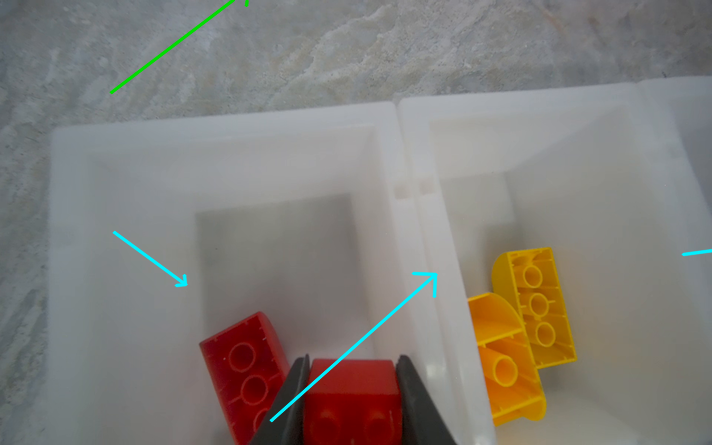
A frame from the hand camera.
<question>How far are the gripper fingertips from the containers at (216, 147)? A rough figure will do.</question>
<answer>0.09 meters</answer>
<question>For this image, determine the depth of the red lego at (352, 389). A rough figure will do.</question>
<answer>0.08 meters</answer>
